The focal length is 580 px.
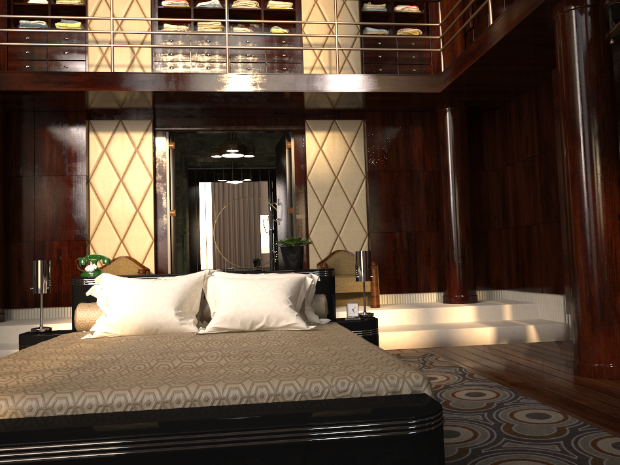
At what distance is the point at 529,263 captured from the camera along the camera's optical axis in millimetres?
5309

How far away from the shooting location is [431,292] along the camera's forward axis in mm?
5772

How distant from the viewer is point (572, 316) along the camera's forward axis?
3416 millimetres

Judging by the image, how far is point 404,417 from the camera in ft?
4.43

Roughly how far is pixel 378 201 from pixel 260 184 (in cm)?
234

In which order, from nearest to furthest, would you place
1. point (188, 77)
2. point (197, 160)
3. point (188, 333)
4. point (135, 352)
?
point (135, 352)
point (188, 333)
point (188, 77)
point (197, 160)

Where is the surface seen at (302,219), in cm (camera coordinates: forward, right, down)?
(589, -8, -13)

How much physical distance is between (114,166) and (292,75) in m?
1.95

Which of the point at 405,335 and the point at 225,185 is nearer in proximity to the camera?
the point at 405,335

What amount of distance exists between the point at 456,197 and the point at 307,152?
153 cm

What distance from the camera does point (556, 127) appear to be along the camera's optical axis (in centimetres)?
422

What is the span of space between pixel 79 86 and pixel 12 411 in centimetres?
396

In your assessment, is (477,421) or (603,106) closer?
(477,421)

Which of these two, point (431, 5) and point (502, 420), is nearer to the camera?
point (502, 420)

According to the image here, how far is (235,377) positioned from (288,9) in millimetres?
5162

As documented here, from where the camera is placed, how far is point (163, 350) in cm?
220

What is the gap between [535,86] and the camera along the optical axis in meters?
5.12

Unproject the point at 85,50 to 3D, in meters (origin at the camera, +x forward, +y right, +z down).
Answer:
(5.66, -2.20, -1.79)

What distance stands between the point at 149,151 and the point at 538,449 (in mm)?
4548

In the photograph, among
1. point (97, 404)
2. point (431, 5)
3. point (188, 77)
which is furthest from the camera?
point (431, 5)

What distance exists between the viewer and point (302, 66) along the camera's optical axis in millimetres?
5912

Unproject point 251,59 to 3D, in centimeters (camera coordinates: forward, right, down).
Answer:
(586, -59, -175)

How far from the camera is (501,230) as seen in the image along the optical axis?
231 inches
